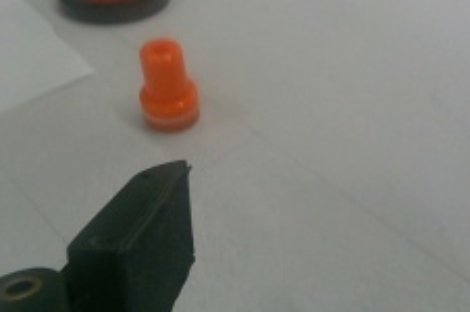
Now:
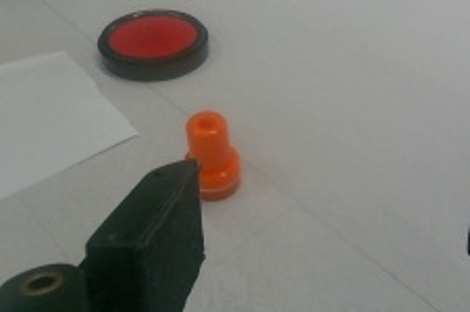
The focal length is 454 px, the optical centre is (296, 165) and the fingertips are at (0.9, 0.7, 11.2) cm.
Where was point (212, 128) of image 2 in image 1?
[166, 54]
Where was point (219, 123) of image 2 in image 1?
[174, 50]
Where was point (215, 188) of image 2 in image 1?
[172, 117]
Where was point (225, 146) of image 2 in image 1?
[181, 75]
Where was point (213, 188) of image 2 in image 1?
[170, 117]
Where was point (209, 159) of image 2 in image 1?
[163, 86]
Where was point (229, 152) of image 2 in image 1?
[186, 83]
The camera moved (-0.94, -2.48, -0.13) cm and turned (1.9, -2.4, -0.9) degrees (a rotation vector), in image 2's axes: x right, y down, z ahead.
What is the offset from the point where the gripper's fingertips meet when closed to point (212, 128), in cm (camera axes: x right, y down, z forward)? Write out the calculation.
In image 1: (166, 54)
Lens distortion: small
Corrected for the turn = (166, 54) rotated by (-1.9, 2.4, 0.9) degrees = (189, 69)
Disparity in y = 69 - 128 = -59 px
Pixels from centre = 69 - 165 = -96 px
Depth = (focal length * move down - pixels from centre * move ahead) / disparity = (454 * (-2.48) - (-96) * (-0.13)) / (-59) = (-1125.92 - 12.48) / (-59) = -1138.4 / (-59) = 19.3 cm
Right of the camera = (x - centre x) * depth / focal length = (212 - 296) * 19.3 / 454 = -3.6 cm
Down from the camera = (y - centre y) * depth / focal length = (128 - 165) * 19.3 / 454 = -1.6 cm
From the fingertips = (right, down, depth) - fingertips = (-3.6, -1.6, 19.3) - (0.9, 0.7, 11.2) = (-4.5, -2.3, 8.1) cm
Between the fingers? no
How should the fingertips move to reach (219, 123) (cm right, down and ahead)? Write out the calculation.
In image 1: (174, 50)
Lens distortion: small
Corrected for the turn = (174, 50) rotated by (-1.9, 2.4, 0.9) degrees = (197, 65)
Disparity in y = 65 - 123 = -58 px
Pixels from centre = 65 - 165 = -100 px
Depth = (focal length * move down - pixels from centre * move ahead) / disparity = (454 * (-2.48) - (-100) * (-0.13)) / (-58) = (-1125.92 - 13) / (-58) = -1138.92 / (-58) = 19.6 cm
Right of the camera = (x - centre x) * depth / focal length = (219 - 296) * 19.6 / 454 = -3.3 cm
Down from the camera = (y - centre y) * depth / focal length = (123 - 165) * 19.6 / 454 = -1.8 cm
From the fingertips = (right, down, depth) - fingertips = (-3.3, -1.8, 19.6) - (0.9, 0.7, 11.2) = (-4.2, -2.5, 8.4) cm
Between the fingers? no
